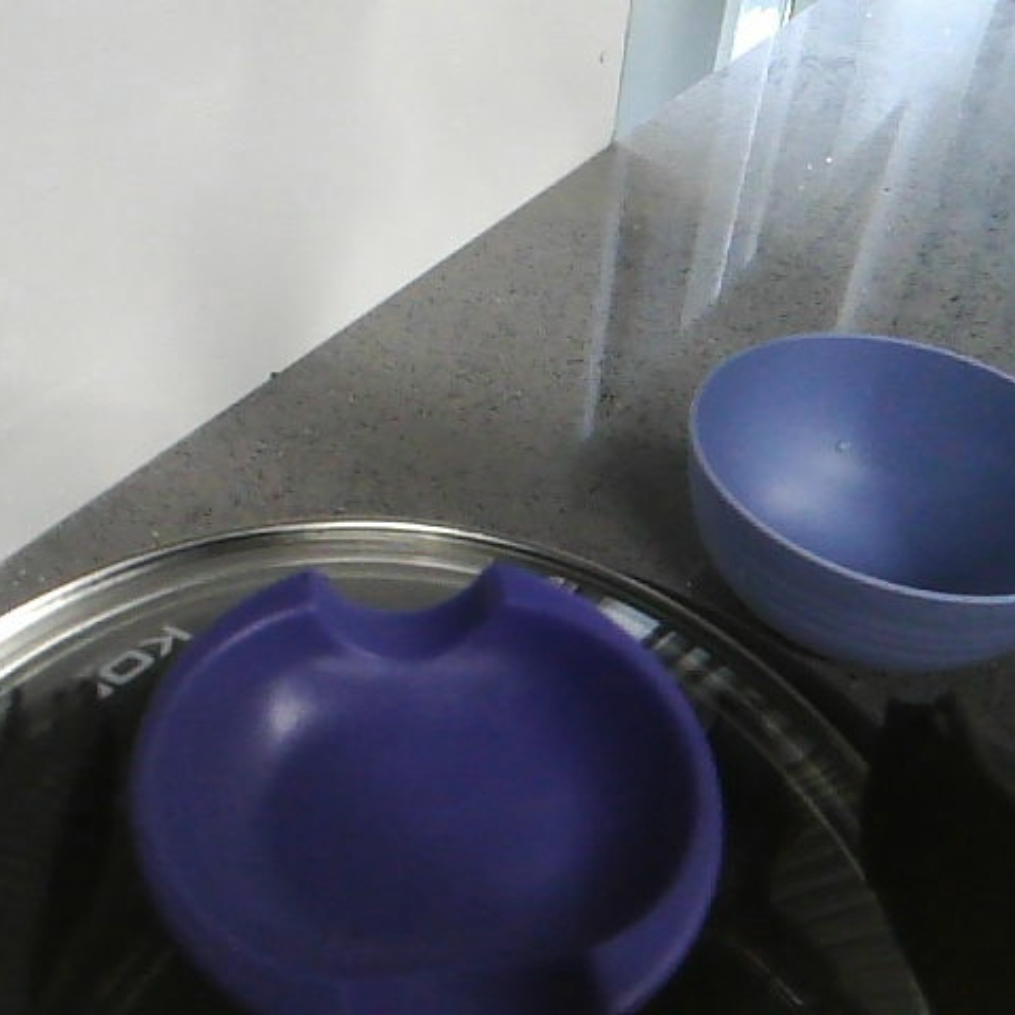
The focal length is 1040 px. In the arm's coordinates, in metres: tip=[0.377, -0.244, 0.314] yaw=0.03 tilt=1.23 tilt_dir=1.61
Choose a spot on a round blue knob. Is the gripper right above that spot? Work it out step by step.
Round blue knob: at (426, 804)
Where the gripper would land: (496, 768)
Gap right in the image ≈ -0.008 m
Gap up in the image ≈ -0.004 m
Image right, in the arm's axes = (cos(yaw), sin(yaw)) = (cos(0.03), sin(0.03)) = (1.000, 0.030)
Image up, in the arm's axes = (-sin(yaw), cos(yaw)) = (-0.030, 1.000)
Move = gap right * image right + gap up * image up = -0.008 * (1.000, 0.030) + (-0.004) * (-0.030, 1.000) = (-0.008, -0.004) m
Target = tip + move = (0.377, -0.244) + (-0.008, -0.004) = (0.369, -0.248) m
Length of the move = sqrt((-0.008)^2 + (-0.004)^2) = 0.009 m
Lined up (within 0.02 m)? 0.009 < 0.02, so yes
